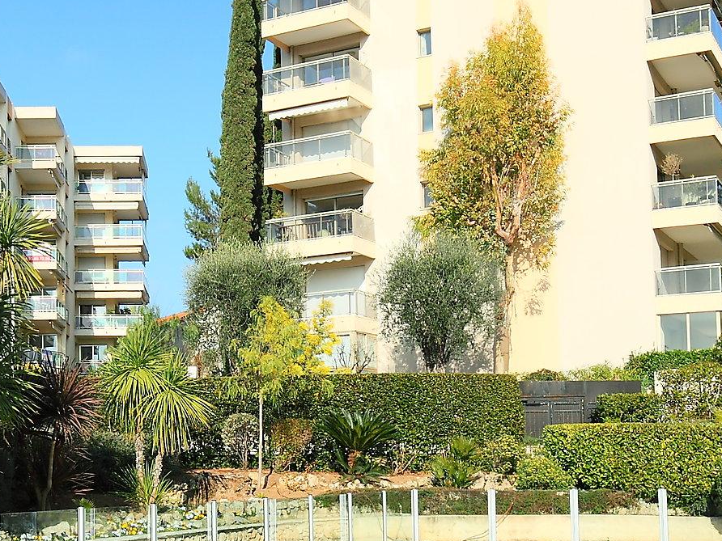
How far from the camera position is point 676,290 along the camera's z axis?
3220cm

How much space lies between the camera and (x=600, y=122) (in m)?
33.6

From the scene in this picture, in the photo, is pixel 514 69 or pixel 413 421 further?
pixel 514 69

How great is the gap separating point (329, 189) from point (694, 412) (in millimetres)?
15422

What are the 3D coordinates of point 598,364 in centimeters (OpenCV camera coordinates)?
(660, 270, 3236)

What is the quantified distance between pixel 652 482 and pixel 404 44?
20.0m

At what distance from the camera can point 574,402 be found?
27952mm

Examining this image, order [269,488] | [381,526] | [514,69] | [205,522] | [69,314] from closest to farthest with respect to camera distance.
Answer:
[205,522] → [381,526] → [269,488] → [514,69] → [69,314]

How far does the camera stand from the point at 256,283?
99.2 ft

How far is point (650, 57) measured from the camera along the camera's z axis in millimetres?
33408

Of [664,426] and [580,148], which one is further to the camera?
[580,148]

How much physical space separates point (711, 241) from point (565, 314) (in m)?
5.70

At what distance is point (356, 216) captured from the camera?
34.8m

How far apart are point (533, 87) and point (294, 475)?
14343mm

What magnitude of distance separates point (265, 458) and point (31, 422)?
797 cm

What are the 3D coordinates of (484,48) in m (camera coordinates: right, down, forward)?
(3.57, -6.56, 35.01)

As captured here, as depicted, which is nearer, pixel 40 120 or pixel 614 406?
pixel 614 406

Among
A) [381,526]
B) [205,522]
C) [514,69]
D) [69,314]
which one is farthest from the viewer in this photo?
[69,314]

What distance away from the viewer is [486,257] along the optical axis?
31.4m

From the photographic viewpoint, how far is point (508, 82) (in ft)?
106

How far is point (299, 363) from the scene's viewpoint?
76.7ft

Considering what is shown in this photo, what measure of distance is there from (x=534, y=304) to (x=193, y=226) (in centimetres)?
2038

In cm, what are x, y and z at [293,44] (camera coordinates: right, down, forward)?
(-236, -754, 3848)
